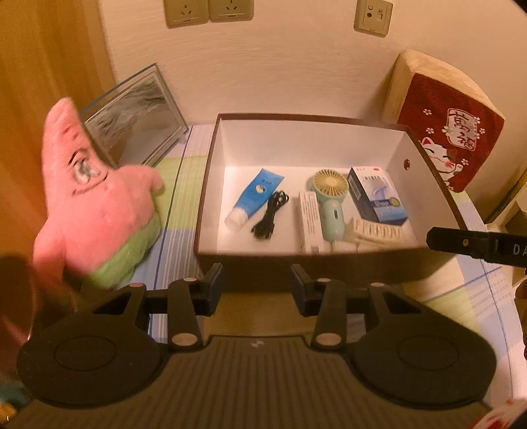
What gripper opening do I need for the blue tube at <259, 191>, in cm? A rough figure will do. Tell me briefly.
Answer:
The physical width of the blue tube at <259, 191> comes out to 4cm.
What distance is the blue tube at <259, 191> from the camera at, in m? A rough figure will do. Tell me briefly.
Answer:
From the viewpoint of this photo, the blue tube at <259, 191> is 0.41m away.
